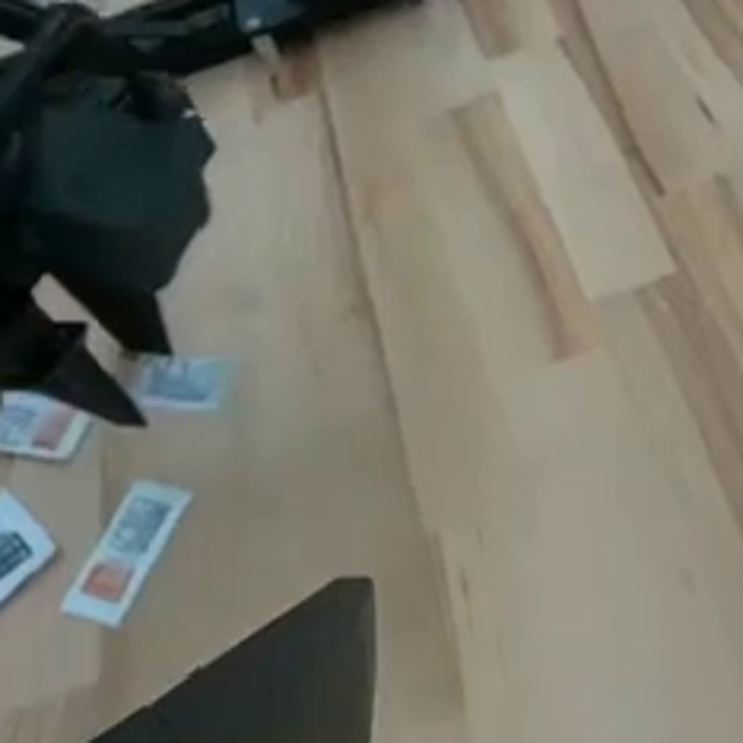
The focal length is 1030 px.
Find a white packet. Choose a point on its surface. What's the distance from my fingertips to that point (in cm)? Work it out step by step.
Where the fingertips would meet: pixel (595, 617), depth: about 10.9 cm
White packet: pixel (106, 589), depth: about 42.4 cm
Forward = object depth - fingertip depth = 42.4 - 10.9 = 31.5 cm
Right of the fingertips: about -17.1 cm
Down from the fingertips: about 4.2 cm
Total distance = sqrt(forward^2 + right^2 + down^2) = sqrt(31.5^2 + (-17.1)^2 + 4.2^2) = 36.1 cm
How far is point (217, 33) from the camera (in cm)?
63.9
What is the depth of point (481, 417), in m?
0.429
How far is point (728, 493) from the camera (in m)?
0.379
